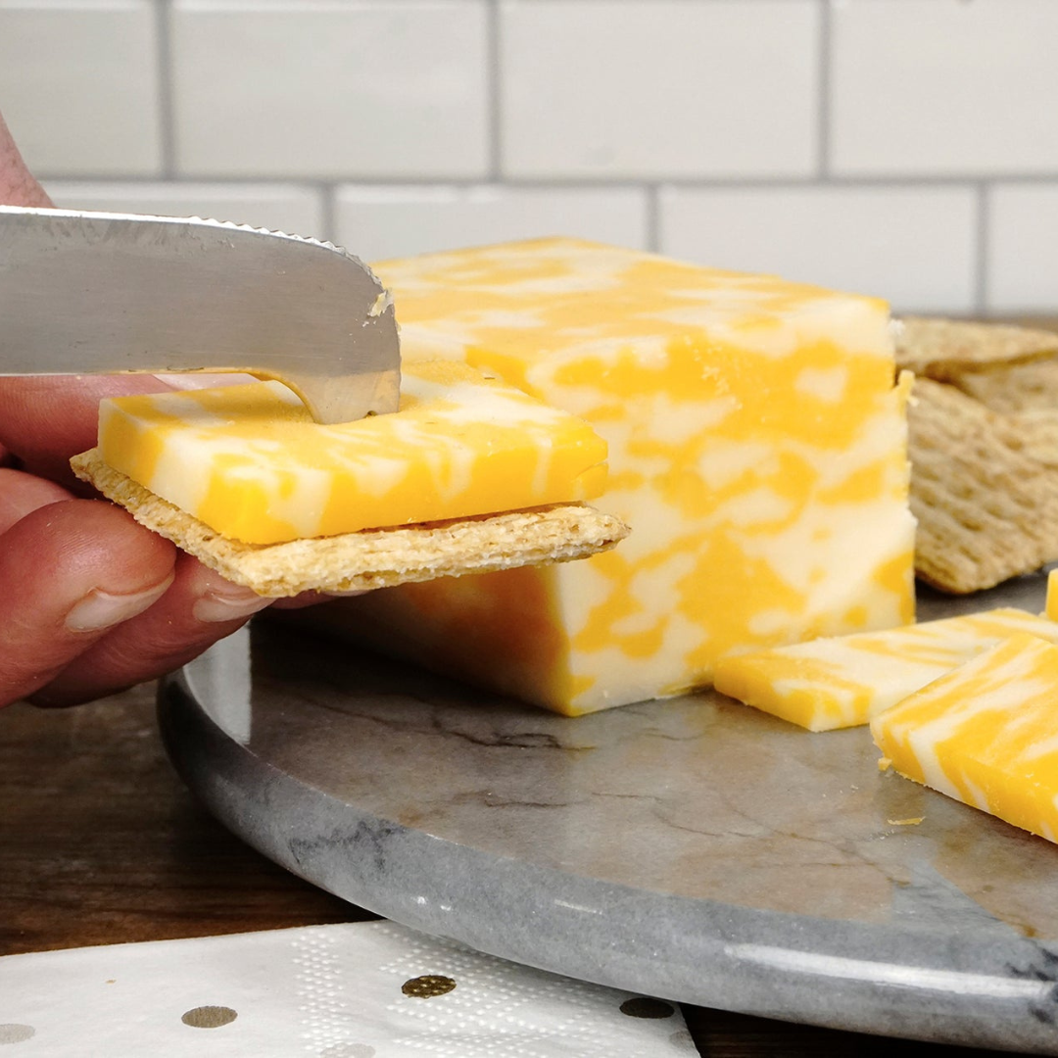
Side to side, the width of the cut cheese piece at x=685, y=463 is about 6 centimeters.
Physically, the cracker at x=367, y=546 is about 6 centimeters in length.
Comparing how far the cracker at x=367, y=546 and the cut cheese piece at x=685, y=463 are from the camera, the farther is the cut cheese piece.
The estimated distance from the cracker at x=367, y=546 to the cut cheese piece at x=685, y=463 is 7 centimeters.
